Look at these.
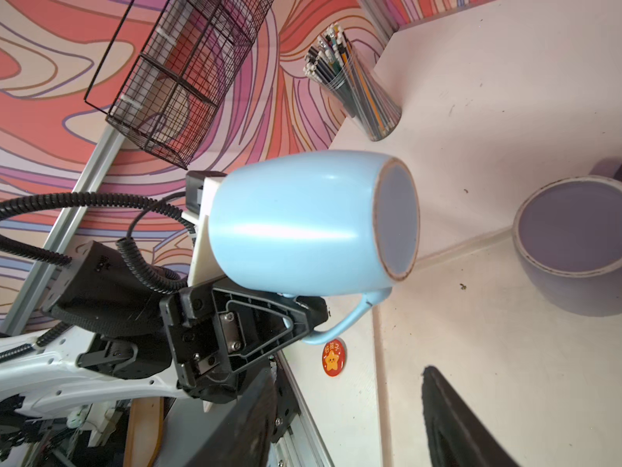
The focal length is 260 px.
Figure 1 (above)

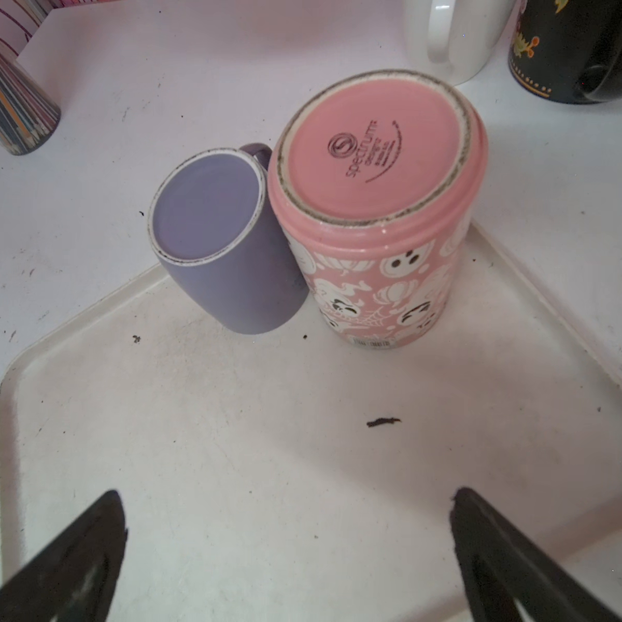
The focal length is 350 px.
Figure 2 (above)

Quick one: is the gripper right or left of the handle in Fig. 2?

Left.

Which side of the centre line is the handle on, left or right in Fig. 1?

Right.

